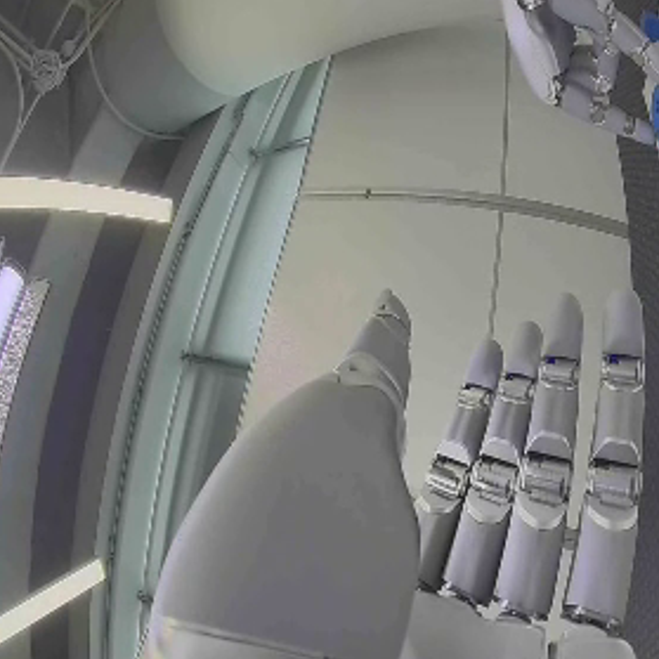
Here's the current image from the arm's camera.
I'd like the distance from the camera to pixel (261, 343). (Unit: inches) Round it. 62
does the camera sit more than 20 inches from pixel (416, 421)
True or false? true
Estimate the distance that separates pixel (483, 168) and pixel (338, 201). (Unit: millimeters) 686
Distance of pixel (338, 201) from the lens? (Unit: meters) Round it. 1.57
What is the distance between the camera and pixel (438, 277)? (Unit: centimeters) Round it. 119
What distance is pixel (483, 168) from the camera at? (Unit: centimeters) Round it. 122
